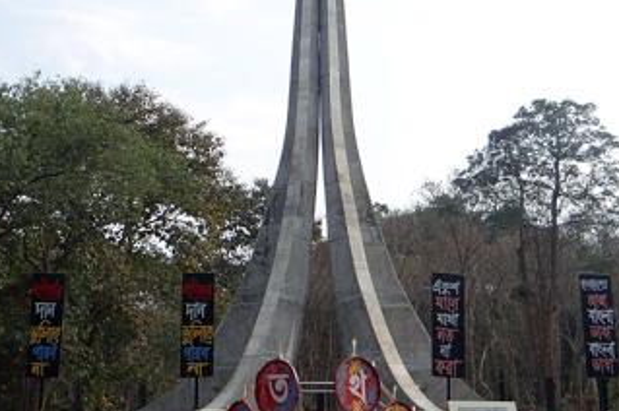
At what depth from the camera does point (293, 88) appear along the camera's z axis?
23517mm

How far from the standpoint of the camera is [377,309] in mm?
20192

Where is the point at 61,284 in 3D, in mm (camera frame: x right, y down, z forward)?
(-3031, 961, 12096)

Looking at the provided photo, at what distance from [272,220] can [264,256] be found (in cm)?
103

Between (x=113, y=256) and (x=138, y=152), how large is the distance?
3119mm

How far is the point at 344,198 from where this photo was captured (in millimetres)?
22014

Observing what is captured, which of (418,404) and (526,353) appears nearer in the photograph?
(418,404)

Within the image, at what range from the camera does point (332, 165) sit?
22465 mm

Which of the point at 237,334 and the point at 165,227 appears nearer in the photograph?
the point at 237,334

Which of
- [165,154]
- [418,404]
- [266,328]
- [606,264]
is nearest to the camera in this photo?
[418,404]

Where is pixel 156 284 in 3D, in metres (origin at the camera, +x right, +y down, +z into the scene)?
(-3.92, 2.01, 25.31)

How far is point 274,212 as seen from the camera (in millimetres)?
22415

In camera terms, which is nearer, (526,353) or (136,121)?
(136,121)

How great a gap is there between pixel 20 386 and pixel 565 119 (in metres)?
16.4

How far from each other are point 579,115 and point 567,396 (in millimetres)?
9448

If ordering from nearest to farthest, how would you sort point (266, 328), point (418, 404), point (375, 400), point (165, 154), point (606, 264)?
point (375, 400)
point (418, 404)
point (266, 328)
point (165, 154)
point (606, 264)

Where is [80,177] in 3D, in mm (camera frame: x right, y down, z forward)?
(-4931, -603, 21373)

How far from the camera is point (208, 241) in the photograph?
2631 centimetres

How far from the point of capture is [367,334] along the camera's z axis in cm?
1964

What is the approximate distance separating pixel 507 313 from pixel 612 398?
14.2ft

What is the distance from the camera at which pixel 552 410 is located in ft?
84.6

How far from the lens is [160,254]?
83.6ft

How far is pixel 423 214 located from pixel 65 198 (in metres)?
15.6
